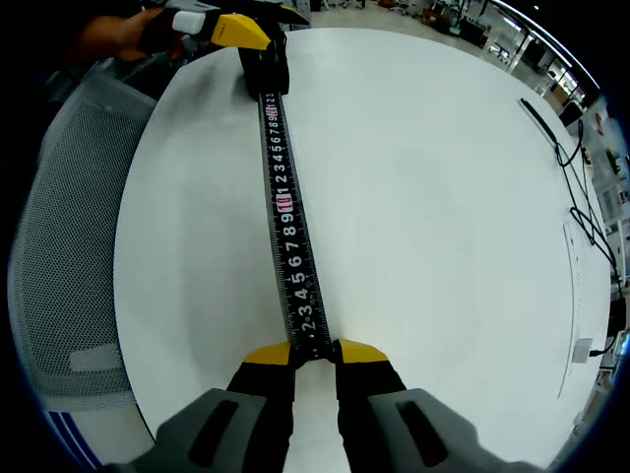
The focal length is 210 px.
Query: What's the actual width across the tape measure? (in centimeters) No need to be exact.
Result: Approximately 2 cm
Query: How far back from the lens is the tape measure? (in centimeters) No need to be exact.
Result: Approximately 12 cm
